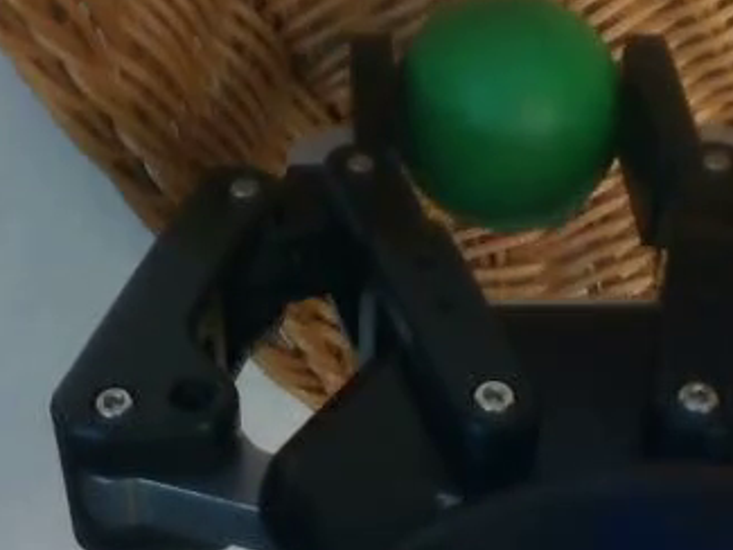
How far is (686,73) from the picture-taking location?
314 millimetres

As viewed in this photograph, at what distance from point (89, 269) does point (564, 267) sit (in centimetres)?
12.7

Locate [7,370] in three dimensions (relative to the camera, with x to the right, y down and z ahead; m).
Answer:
(-0.102, 0.027, 0.389)

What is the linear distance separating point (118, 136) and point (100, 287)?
0.113 meters

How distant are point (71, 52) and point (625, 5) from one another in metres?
0.124

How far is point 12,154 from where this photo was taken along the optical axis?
0.346 m

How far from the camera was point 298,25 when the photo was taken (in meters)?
0.305

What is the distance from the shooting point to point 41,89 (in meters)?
0.255

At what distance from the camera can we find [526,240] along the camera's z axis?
1.116 ft

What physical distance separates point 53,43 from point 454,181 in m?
0.085

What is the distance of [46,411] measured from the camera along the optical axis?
398 millimetres

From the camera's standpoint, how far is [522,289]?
1.114 feet

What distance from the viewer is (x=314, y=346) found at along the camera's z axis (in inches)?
11.91

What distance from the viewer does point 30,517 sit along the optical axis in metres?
0.424

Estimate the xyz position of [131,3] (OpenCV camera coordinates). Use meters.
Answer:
(-0.047, -0.055, 0.276)

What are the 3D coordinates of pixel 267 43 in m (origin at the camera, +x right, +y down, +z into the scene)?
(-0.022, -0.051, 0.305)

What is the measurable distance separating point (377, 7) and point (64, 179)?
0.324ft
